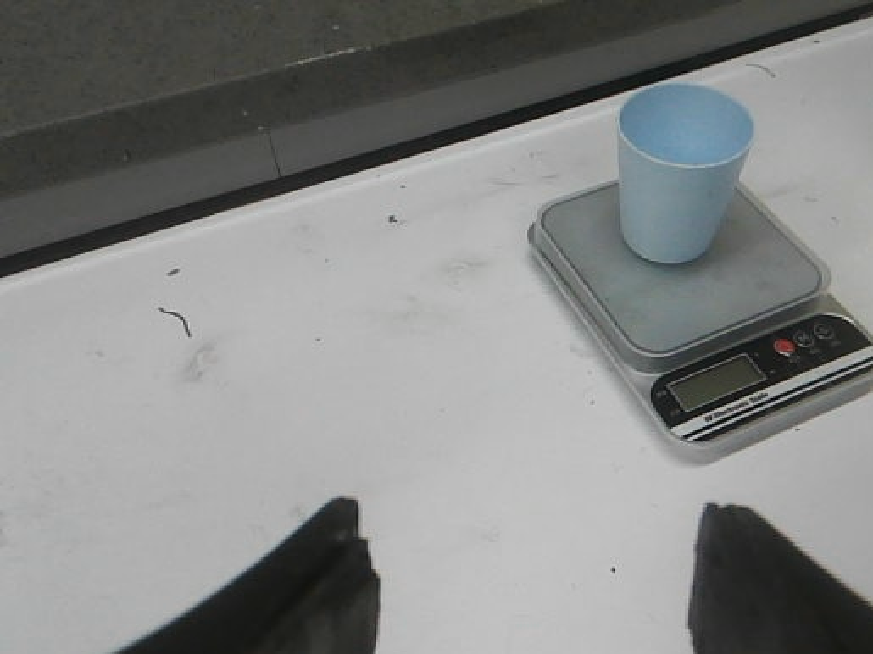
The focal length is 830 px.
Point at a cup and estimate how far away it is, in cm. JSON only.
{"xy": [683, 134], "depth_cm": 49.2}
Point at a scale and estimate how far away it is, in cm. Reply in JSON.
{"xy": [733, 343], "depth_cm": 48.3}
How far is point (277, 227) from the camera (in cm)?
57.4
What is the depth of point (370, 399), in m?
0.483
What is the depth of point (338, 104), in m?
0.566
